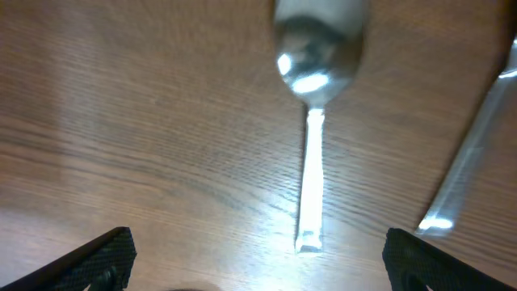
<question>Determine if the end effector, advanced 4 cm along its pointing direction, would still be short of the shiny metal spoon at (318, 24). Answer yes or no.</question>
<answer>yes</answer>
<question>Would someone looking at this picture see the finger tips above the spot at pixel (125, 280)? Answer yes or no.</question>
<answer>yes</answer>
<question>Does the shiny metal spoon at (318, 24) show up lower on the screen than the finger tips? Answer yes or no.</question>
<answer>no</answer>
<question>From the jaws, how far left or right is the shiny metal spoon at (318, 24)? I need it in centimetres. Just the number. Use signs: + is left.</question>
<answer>-3.0</answer>
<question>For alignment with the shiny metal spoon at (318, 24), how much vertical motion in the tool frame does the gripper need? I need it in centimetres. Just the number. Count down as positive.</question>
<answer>-7.1</answer>
